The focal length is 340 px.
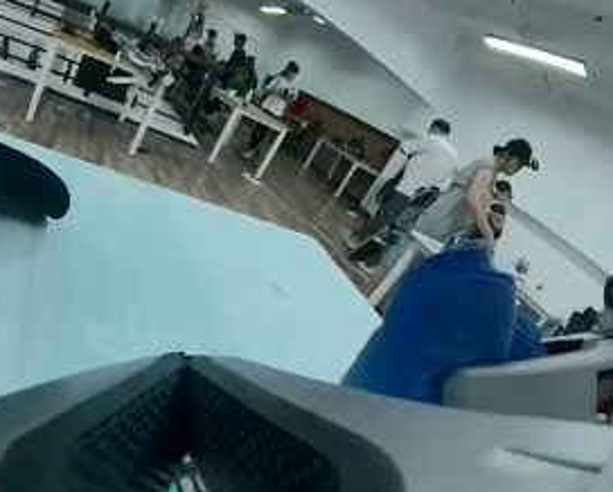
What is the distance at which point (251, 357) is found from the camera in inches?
17.22

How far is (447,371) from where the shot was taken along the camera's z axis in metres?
0.179

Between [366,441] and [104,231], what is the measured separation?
0.475 meters

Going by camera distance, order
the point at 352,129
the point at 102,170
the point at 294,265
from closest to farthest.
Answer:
the point at 102,170 < the point at 294,265 < the point at 352,129

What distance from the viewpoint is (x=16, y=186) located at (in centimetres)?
27.4

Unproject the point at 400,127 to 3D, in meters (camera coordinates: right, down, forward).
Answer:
(1.773, -2.077, 6.191)

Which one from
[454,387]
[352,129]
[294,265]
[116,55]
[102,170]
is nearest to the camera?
[454,387]

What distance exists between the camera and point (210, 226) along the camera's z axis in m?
0.665

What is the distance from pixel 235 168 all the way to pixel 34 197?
3.834m

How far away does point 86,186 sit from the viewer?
48.0 cm

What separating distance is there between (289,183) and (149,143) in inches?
90.44

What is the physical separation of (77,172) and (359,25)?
14.870 feet

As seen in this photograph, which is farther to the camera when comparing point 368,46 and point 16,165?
point 368,46

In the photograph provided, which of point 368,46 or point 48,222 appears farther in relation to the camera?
point 368,46

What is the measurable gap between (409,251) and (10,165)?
235.1 centimetres

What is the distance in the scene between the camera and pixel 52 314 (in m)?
0.276

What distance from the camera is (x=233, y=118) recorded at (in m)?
3.412

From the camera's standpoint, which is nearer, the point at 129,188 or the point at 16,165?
the point at 16,165

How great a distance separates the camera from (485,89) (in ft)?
16.364

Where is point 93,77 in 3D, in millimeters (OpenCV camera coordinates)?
(-2228, -1832, 2884)

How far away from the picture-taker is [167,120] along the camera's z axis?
3.704 metres

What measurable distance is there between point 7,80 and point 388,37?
474.5 cm

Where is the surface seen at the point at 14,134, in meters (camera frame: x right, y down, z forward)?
(-1.916, -0.720, 1.623)
